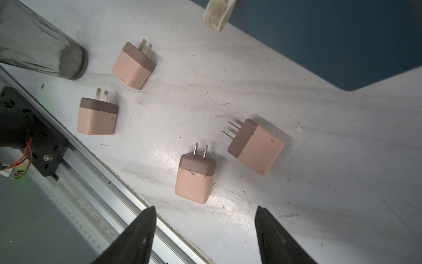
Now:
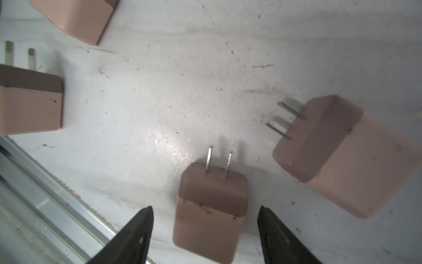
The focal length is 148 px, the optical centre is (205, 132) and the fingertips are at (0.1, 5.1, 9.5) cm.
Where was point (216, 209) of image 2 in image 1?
[197, 172]
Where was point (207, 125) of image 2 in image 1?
[196, 133]
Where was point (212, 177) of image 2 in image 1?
[197, 158]
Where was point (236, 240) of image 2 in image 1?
[207, 189]
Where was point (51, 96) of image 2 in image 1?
[112, 116]
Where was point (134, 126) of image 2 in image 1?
[156, 133]
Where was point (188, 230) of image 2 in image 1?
[182, 185]
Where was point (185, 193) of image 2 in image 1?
[182, 164]
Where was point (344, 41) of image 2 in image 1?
[261, 94]
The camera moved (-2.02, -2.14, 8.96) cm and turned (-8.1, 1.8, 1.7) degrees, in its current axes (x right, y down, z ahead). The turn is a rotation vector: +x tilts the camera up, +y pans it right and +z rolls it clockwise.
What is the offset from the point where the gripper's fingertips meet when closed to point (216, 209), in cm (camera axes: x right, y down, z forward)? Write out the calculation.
In image 1: (197, 172)
Lens distortion: small
With the camera's turn undone = (197, 172) rotated by (8.1, -1.8, -1.7) degrees = (193, 151)
Disparity in y = 151 - 209 = -58 px
Pixels from centre = 151 - 132 = 19 px
Depth = (focal length * move down - pixels from centre * move ahead) / disparity = (148 * (-2.14) - 19 * 8.96) / (-58) = (-316.72 - 170.24) / (-58) = -486.96 / (-58) = 8.4 cm
Right of the camera ~ 0.6 cm
Down from the camera ~ 4.1 cm
From the fingertips = (right, down, depth) - fingertips = (0.6, 4.1, 8.4) - (0.1, 5.1, 9.5) = (0.5, -1.0, -1.1) cm
Would the fingertips close on that exact spot? maybe
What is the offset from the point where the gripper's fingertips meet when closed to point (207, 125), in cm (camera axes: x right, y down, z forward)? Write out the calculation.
In image 1: (196, 133)
Lens distortion: small
With the camera's turn undone = (196, 133) rotated by (8.1, -1.8, -1.7) degrees = (191, 112)
Disparity in x = 191 - 207 = -16 px
Pixels from centre = 191 - 205 = -14 px
Depth = (focal length * move right - pixels from centre * move ahead) / disparity = (148 * (-2.02) - (-14) * 8.96) / (-16) = (-298.96 - (-125.44)) / (-16) = -173.52 / (-16) = 10.8 cm
Right of the camera = (x - centre x) * depth / focal length = (207 - 205) * 10.8 / 148 = 0.1 cm
Down from the camera = (y - centre y) * depth / focal length = (125 - 132) * 10.8 / 148 = -0.5 cm
From the fingertips = (right, down, depth) - fingertips = (0.1, -0.5, 10.8) - (0.1, 5.1, 9.5) = (0.0, -5.6, 1.3) cm
Would the fingertips close on that exact spot? no
